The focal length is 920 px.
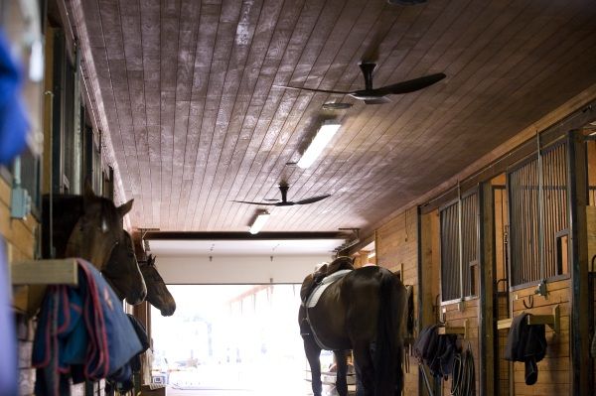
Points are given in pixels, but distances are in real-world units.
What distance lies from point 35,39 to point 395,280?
6.39 metres

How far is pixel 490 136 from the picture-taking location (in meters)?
8.82

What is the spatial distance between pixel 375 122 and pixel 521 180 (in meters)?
1.58

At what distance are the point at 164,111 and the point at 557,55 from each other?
321 centimetres

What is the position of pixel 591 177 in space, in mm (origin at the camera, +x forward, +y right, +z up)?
(9406, 2998, 213)

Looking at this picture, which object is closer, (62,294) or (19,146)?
(19,146)

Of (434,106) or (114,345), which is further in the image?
(434,106)

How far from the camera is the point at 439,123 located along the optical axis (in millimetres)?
8266

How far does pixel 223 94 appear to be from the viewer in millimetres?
7176

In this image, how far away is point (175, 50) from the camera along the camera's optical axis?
239 inches

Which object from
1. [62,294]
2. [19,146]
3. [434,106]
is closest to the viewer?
[19,146]

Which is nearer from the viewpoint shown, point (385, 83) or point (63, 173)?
point (63, 173)

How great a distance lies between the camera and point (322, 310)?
8.95 meters

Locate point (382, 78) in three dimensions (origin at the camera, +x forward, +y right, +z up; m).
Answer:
(6.79, 0.63, 0.88)

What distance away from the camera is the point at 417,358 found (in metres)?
11.4

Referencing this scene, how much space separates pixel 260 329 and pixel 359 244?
51.6ft

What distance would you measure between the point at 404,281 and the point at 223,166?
4.01 m

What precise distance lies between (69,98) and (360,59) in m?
2.07

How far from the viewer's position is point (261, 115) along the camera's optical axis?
7.89 meters

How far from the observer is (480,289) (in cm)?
952

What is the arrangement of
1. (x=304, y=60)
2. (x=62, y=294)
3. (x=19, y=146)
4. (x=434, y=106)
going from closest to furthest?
1. (x=19, y=146)
2. (x=62, y=294)
3. (x=304, y=60)
4. (x=434, y=106)

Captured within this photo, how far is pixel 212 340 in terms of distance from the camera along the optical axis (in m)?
35.8

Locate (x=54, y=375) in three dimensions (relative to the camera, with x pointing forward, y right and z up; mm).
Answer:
(3021, -800, -583)
